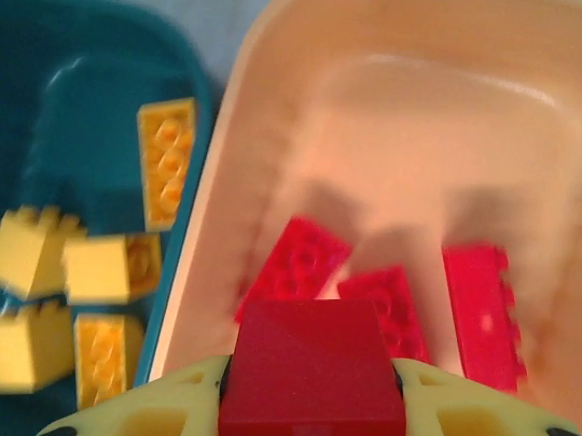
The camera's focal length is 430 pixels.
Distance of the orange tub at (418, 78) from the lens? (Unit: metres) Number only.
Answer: 0.204
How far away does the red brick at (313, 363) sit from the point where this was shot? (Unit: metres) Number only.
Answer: 0.082
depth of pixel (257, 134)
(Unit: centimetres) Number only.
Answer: 19.1
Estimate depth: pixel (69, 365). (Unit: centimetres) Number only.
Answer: 26.7
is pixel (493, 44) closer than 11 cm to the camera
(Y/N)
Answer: N.
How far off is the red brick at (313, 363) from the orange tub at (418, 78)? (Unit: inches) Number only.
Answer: 6.5
